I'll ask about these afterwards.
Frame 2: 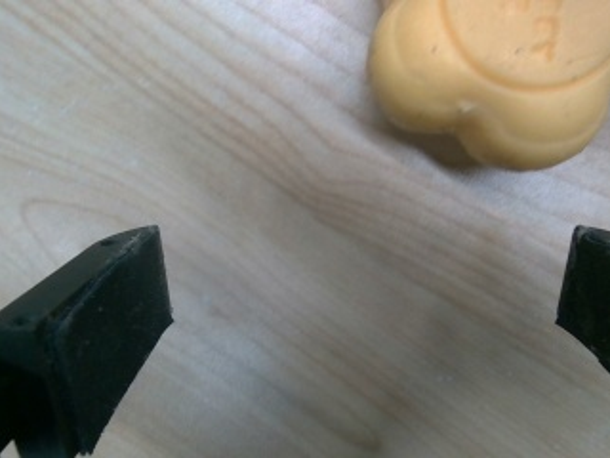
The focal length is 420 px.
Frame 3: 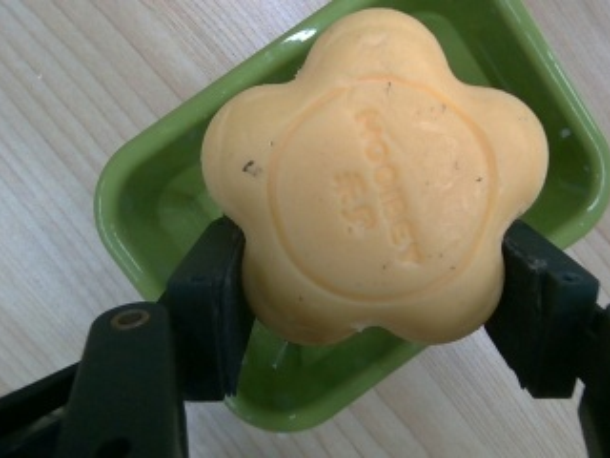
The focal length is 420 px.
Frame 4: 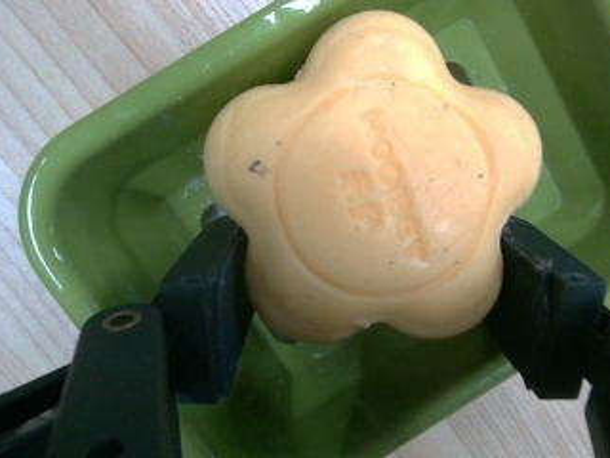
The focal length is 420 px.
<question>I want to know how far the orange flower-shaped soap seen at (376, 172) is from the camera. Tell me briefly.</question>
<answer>I'd say 5.8 cm.</answer>
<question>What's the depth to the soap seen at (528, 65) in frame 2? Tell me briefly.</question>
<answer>The depth is 8.2 cm.</answer>
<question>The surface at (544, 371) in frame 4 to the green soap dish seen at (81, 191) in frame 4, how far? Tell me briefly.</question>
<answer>It comes to 9.0 cm.</answer>
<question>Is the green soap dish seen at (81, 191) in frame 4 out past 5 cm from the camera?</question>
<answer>Yes</answer>
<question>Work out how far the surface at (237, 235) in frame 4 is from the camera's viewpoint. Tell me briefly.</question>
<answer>I'd estimate 7.5 cm.</answer>
